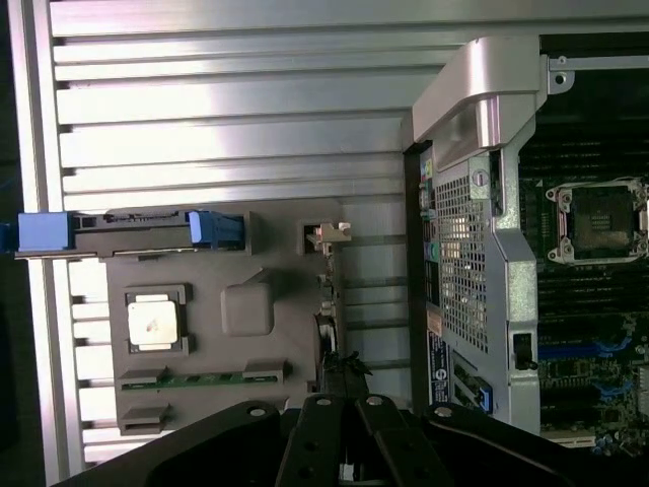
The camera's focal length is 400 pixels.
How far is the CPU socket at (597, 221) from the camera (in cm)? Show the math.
True size: about 7.4 cm
Opposite edges: (596, 183), (599, 264)
Size in pixels = sqrt((599 - 596)^2 + (264 - 183)^2) = 81 px
Depth = focal length * true size / size in pixels = 400 * 7.4 / 81 = 36.5 cm
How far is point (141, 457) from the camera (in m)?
0.080
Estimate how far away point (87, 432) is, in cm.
37.6
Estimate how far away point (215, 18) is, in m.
0.367
